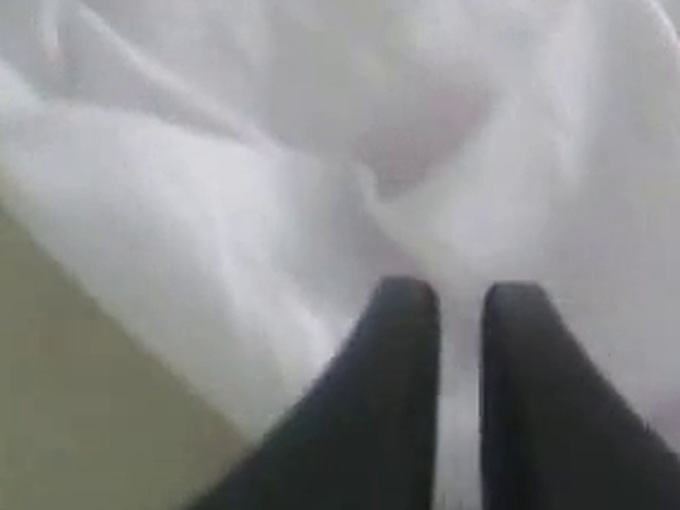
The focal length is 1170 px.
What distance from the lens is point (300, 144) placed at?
244 millimetres

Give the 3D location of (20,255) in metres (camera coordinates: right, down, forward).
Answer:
(-0.062, -0.001, 0.245)

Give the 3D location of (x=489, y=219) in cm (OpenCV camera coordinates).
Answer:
(3.2, -0.7, 25.4)

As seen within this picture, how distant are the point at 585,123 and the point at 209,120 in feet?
0.29

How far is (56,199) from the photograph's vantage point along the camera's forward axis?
0.23 metres

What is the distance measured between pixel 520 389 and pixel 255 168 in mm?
151

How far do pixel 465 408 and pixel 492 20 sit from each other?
8.7 centimetres

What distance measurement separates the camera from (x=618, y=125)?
267 millimetres

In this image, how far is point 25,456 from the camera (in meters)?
0.24

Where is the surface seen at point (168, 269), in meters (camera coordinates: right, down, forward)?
(-0.032, 0.002, 0.233)

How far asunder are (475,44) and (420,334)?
0.17m

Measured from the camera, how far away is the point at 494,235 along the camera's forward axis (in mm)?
252

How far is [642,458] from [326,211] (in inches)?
6.45

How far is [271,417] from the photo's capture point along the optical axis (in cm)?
23.1

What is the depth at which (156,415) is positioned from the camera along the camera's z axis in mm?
250

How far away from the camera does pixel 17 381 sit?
0.24 metres

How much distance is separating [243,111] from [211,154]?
11 mm

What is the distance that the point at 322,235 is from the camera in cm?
24.2

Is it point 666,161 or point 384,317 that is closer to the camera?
point 384,317
